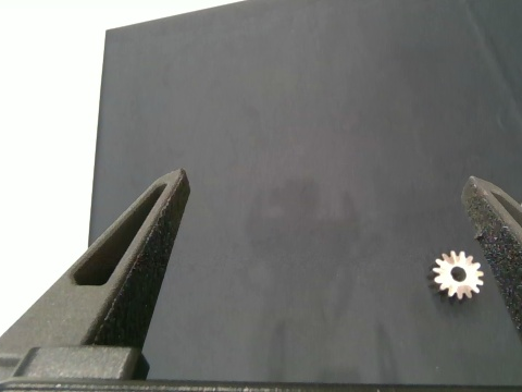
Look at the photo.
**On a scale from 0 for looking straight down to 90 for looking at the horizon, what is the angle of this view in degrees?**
~26°

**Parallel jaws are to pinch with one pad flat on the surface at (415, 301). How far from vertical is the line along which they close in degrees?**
~0°

